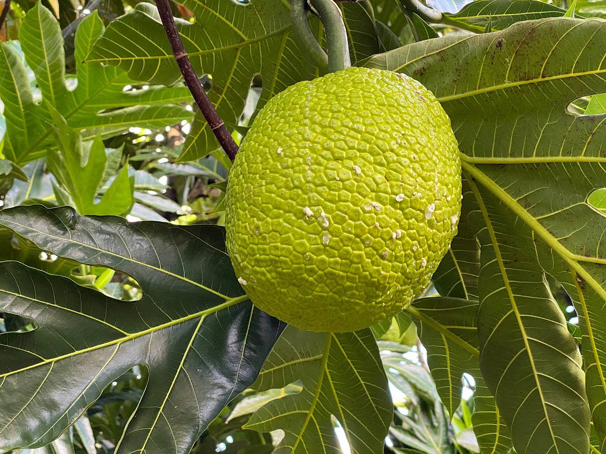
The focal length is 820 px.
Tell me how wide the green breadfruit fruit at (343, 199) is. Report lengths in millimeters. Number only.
156

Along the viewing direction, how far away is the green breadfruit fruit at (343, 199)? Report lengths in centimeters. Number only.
54.5

